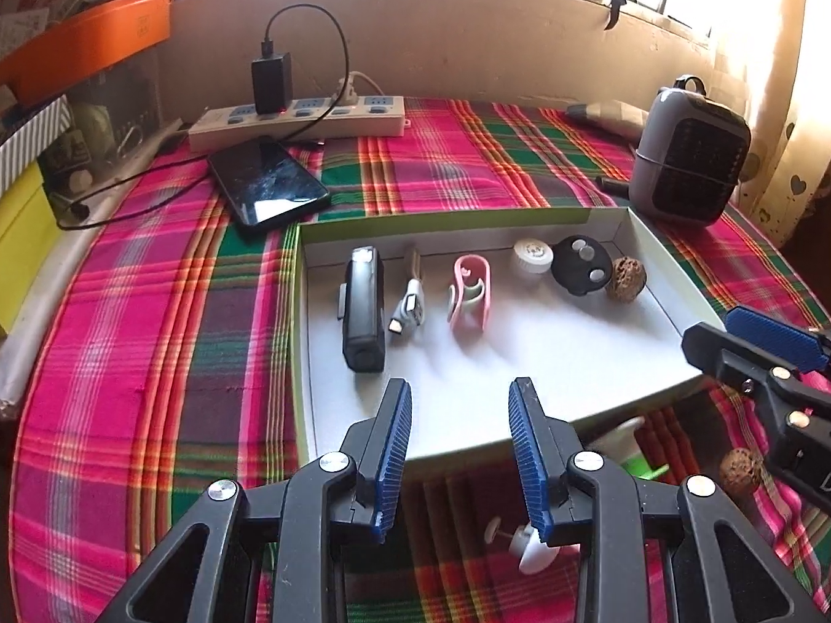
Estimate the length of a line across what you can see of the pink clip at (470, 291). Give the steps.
Real size ~ 2.4 cm
Edge pixels: (449, 290), (490, 292)
Apparent size = sqrt((490 - 449)**2 + (292 - 290)**2) = 41 px
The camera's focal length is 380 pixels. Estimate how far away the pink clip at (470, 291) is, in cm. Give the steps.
Depth = focal length * real size / apparent size = 380 * 2.4 / 41 = 22.2 cm
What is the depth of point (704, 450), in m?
0.174
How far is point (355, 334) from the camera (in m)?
0.170
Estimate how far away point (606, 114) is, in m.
0.469
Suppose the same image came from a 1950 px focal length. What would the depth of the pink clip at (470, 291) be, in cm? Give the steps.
Depth = focal length * real size / apparent size = 1950 * 2.4 / 41 = 114.1 cm
